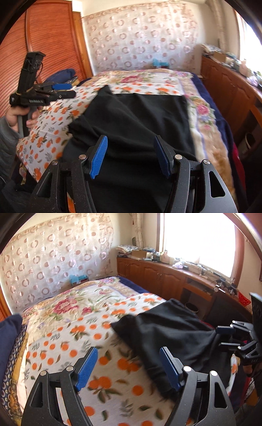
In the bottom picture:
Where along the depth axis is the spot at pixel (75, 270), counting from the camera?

roughly 1.423 m

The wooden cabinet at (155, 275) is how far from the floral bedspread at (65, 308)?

roughly 1.227 m

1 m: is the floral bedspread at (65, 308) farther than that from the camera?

no

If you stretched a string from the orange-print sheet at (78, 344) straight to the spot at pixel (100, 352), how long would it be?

roughly 0.060 m

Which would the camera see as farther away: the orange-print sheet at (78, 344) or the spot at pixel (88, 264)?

the spot at pixel (88, 264)

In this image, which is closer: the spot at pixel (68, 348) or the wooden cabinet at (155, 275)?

the spot at pixel (68, 348)

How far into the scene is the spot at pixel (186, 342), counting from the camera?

roughly 0.193 m

